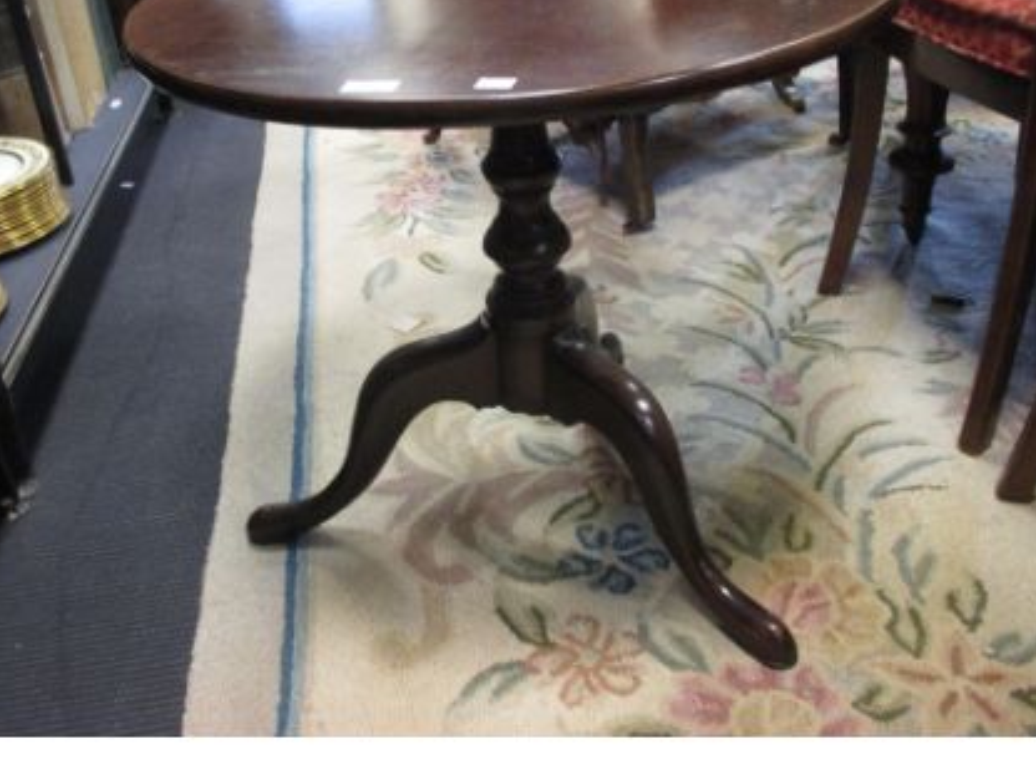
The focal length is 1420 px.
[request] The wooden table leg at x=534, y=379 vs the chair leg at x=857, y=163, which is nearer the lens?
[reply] wooden table leg
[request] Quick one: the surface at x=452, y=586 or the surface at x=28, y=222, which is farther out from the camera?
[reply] surface at x=28, y=222
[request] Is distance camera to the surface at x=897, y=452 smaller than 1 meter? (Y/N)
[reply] N
